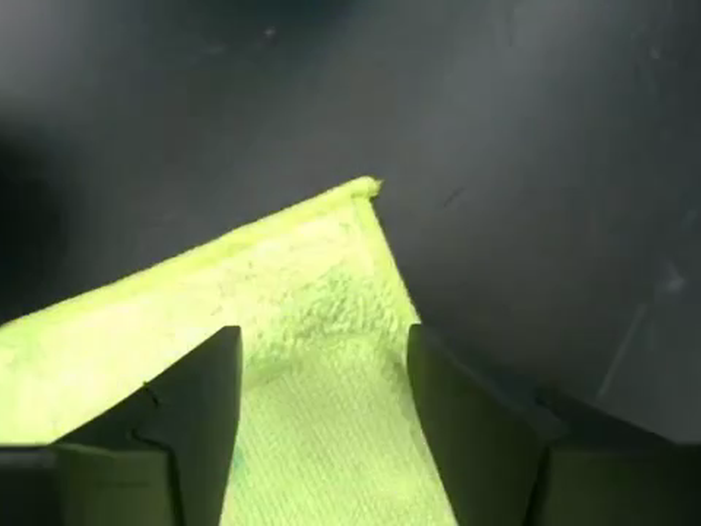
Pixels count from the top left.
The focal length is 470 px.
> Estimate the sideways and vertical offset of the lime green towel at column 295, row 278 from the gripper's line of sight. Measure in cm. No need to be exact.
Left by 1cm; up by 1cm.
> After a 4.8cm push forward along its pointing axis, is the end effector still shy of the lime green towel at column 295, row 278?
No.
